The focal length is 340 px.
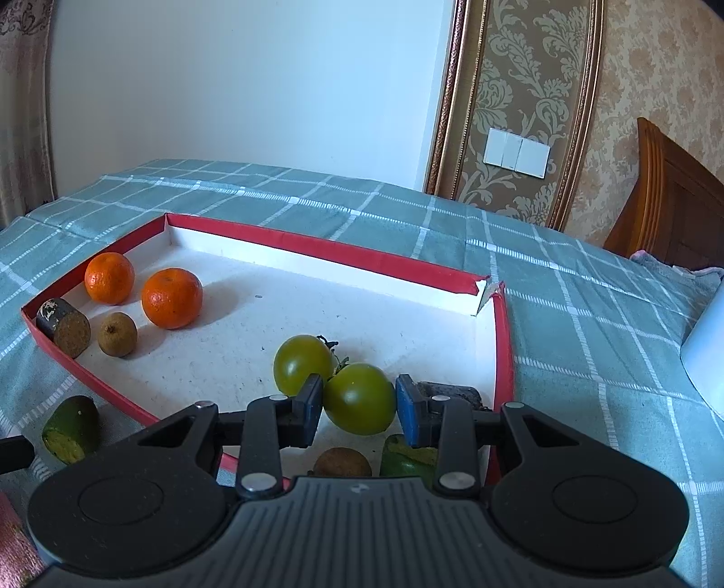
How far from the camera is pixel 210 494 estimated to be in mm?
50

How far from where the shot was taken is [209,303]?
9.48 inches

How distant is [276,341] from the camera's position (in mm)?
219

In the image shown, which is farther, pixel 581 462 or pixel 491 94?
pixel 491 94

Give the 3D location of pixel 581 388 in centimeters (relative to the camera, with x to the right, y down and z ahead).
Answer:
(17.1, 6.6, 21.3)

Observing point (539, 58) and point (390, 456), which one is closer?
point (390, 456)

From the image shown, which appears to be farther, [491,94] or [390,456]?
[491,94]

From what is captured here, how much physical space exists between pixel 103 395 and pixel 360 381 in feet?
0.447

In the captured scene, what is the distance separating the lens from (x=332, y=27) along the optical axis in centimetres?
61.4

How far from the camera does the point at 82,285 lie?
211mm

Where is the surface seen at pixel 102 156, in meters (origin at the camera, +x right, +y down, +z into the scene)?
(-0.796, -0.450, 0.756)

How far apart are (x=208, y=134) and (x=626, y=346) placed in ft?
3.184

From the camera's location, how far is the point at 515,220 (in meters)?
0.519

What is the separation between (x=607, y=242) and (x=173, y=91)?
135.4 centimetres

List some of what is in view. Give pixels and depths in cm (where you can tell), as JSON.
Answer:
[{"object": "red box", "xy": [344, 251], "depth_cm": 27.4}, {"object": "brown round fruit", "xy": [118, 334], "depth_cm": 17.1}, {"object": "cut green fruit", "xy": [73, 430]}]

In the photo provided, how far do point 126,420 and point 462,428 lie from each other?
0.574ft

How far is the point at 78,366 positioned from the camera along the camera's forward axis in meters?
0.131

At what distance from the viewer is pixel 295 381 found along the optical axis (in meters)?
0.168
